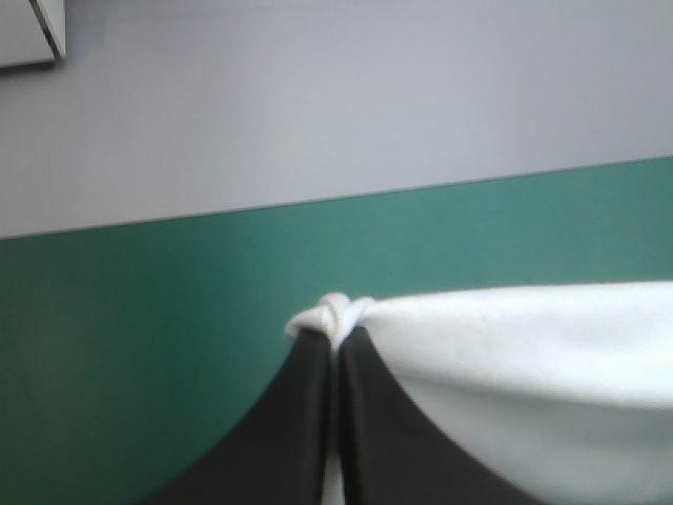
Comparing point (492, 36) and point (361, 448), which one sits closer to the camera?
point (361, 448)

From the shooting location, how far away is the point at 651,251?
53.8cm

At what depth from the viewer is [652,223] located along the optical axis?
1.832 feet

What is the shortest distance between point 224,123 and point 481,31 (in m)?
0.441

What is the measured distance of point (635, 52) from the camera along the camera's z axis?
0.819 metres

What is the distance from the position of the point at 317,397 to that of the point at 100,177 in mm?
723

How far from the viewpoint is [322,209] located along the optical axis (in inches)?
22.33

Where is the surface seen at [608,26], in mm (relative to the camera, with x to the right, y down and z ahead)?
(448, -325, 853)

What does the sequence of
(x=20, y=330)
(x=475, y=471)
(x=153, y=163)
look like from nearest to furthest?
1. (x=475, y=471)
2. (x=20, y=330)
3. (x=153, y=163)

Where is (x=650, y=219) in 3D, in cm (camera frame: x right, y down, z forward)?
(34.0, -0.8, 56.1)

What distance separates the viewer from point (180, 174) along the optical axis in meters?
0.728

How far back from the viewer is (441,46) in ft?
2.719

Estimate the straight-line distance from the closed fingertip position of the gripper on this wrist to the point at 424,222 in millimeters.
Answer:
450

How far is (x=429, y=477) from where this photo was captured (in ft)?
0.209

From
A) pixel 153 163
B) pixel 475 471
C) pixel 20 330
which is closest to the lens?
pixel 475 471

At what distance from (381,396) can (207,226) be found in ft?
1.600

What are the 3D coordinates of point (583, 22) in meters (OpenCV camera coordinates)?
(0.410, -0.334, 0.860)

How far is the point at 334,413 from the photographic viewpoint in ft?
0.361

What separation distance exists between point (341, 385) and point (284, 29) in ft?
2.716

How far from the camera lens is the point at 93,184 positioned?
2.370 feet

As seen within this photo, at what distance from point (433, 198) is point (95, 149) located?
0.487 m

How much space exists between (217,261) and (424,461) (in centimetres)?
47.9

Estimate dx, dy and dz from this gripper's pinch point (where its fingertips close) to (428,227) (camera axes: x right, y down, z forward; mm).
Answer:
(101, -30, 435)

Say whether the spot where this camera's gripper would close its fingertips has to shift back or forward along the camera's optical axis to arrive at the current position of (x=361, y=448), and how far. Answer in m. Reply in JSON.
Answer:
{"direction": "back", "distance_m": 0.048}

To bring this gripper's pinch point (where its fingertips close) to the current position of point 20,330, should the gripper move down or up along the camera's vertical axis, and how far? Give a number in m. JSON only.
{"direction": "down", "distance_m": 0.065}

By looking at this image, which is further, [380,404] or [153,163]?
[153,163]
